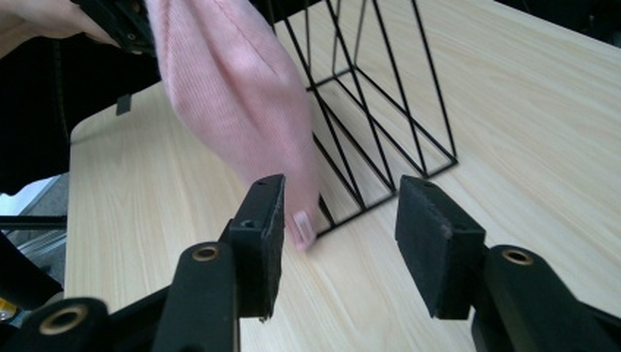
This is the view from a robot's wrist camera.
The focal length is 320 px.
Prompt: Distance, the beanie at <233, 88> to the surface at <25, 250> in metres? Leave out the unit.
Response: 1.543

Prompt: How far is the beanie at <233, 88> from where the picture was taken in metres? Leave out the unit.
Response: 0.185

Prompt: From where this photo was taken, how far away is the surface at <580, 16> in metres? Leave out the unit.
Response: 1.084

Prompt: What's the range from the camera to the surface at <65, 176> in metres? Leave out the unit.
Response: 1.452

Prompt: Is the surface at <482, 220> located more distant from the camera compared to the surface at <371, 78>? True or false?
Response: False

